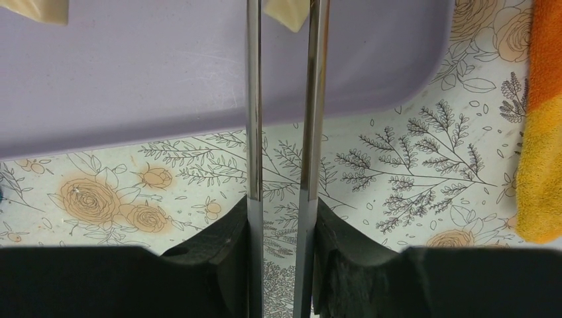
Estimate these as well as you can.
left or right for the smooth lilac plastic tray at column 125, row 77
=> Hmm, left.
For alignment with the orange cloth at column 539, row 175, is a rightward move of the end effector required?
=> yes
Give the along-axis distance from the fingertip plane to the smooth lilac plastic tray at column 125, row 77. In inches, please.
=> Looks like 2.2 in.
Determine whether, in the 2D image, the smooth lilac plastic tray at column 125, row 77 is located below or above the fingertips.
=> The smooth lilac plastic tray at column 125, row 77 appears above the fingertips in the 2D image.
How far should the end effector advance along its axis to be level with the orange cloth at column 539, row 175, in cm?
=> 2.5 cm or so.
